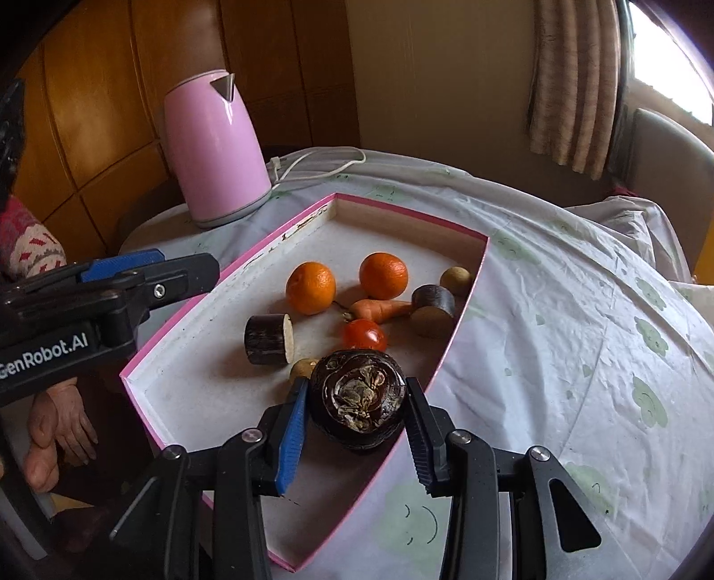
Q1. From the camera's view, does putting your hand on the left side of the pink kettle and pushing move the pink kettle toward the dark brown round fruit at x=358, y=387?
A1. yes

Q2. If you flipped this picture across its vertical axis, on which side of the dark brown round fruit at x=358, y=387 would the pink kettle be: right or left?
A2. right

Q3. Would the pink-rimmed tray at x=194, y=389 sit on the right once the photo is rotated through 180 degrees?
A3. yes

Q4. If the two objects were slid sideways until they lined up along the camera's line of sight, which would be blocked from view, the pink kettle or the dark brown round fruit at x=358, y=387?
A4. the pink kettle

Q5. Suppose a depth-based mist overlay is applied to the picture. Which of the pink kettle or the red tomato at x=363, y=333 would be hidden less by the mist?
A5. the red tomato

